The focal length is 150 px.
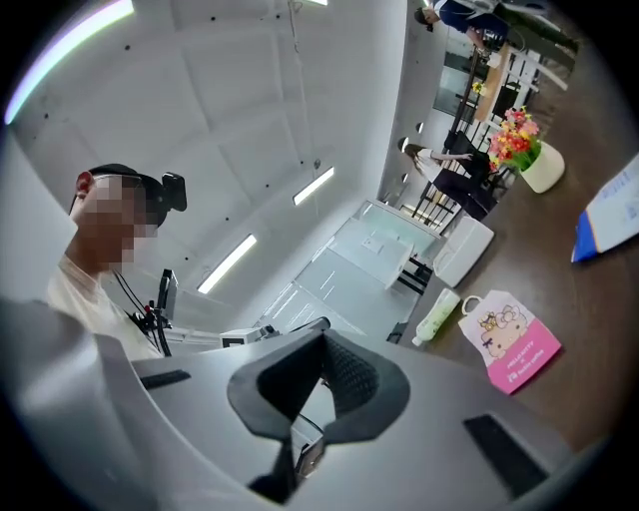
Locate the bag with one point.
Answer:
[510,346]

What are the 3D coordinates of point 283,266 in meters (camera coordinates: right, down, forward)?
(-0.947, 0.266, 3.531)

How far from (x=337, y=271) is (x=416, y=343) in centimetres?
293.0

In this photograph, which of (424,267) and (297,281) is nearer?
(424,267)

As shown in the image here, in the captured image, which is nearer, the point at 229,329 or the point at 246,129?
the point at 246,129

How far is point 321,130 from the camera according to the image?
10.444 feet

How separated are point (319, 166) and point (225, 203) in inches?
76.05

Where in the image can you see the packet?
(610,215)

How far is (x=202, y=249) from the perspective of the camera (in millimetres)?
2515

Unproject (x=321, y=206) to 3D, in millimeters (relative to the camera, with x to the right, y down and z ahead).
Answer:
(-18, -1465, 4294)

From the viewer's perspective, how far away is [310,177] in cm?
374.0

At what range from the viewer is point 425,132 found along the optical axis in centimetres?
476.2

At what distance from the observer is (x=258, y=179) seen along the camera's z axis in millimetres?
2774

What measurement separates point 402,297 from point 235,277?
3873 mm

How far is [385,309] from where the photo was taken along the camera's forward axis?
2902mm

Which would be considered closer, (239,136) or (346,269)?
(239,136)

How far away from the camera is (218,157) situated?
194.4 centimetres

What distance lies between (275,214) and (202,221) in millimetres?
1645

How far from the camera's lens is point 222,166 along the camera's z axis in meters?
2.088

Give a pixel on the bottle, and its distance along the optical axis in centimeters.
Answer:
[435, 314], 43.2 centimeters
